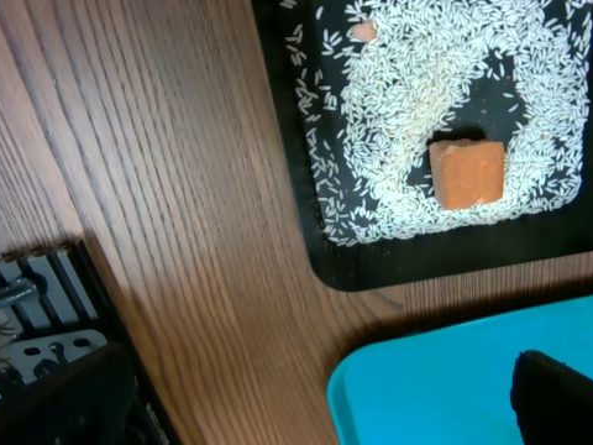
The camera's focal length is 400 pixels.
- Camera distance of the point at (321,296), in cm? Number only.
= 28.6
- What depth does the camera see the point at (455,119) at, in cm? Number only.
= 22.8
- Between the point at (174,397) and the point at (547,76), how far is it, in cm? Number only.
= 34.8
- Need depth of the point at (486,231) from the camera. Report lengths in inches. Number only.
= 10.1
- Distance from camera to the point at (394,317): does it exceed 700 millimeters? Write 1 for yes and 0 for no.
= 0
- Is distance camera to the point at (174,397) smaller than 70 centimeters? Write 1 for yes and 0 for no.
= 1
